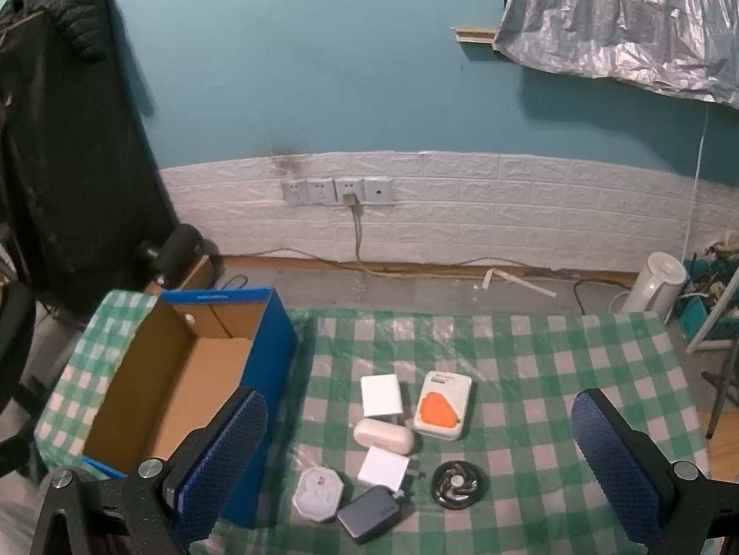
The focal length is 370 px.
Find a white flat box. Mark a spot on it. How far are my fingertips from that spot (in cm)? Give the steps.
Where the fingertips would meet: at (422, 390), depth ~ 12.9 cm
White flat box: at (380, 394), depth ~ 46.8 cm
Forward = object depth - fingertip depth = 46.8 - 12.9 = 33.9 cm
Right of the fingertips ~ -5.3 cm
Down from the fingertips ~ 10.2 cm
Total distance = sqrt(forward**2 + right**2 + down**2) = sqrt(33.9**2 + (-5.3)**2 + 10.2**2) = 35.8 cm
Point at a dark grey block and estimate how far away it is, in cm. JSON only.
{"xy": [370, 513], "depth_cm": 34.5}
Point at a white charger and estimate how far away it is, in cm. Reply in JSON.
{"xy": [384, 469], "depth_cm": 39.9}
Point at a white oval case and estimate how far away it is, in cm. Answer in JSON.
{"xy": [384, 433], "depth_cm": 42.3}
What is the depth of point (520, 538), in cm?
34.2
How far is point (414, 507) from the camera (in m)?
0.386
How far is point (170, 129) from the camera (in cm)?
90.4
